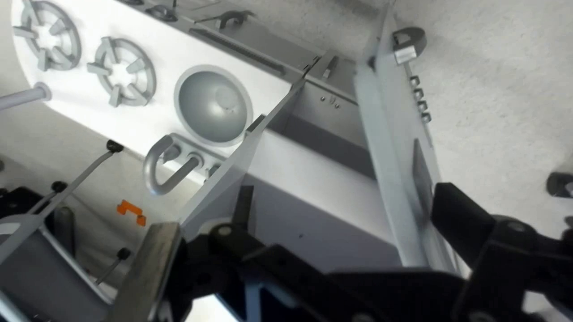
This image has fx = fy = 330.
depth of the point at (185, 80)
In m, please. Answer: 0.616 m.
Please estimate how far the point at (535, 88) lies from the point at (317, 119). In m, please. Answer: 0.620 m.
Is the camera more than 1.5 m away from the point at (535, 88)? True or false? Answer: False.
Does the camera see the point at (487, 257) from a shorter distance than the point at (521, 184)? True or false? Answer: True.
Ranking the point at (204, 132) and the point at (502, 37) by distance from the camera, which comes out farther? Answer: The point at (502, 37).
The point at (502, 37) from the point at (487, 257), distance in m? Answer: 0.926 m.
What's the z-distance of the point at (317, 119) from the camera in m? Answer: 0.638 m.
